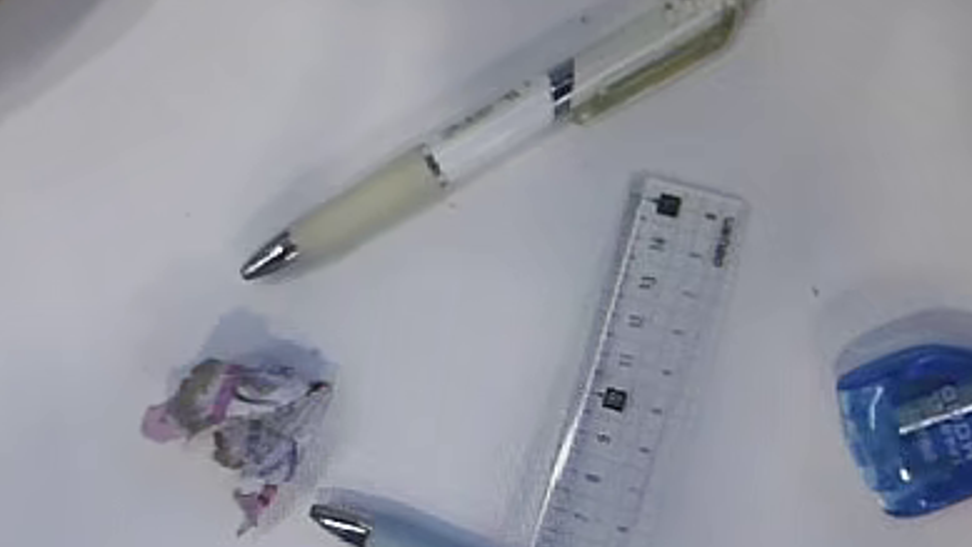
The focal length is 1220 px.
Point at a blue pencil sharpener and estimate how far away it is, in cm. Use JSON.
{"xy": [933, 418], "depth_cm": 28.5}
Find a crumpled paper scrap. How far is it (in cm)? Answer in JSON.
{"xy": [238, 413], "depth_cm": 28.8}
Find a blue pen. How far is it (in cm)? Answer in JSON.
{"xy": [423, 545], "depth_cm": 30.2}
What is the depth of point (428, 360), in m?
0.308
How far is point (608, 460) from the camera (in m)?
0.305
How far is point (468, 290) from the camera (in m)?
0.307
